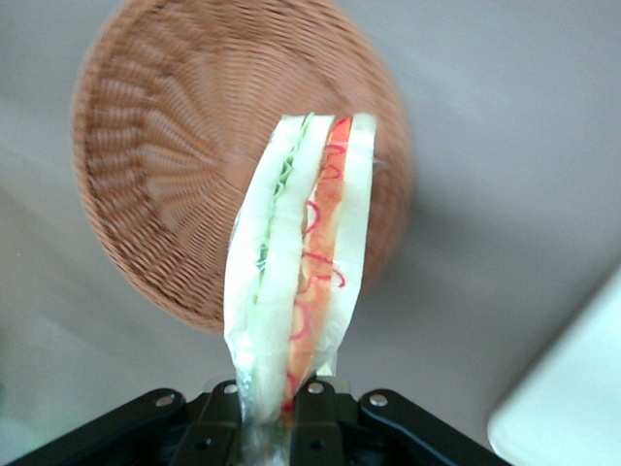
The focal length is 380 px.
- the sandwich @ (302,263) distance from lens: 14.0 cm.
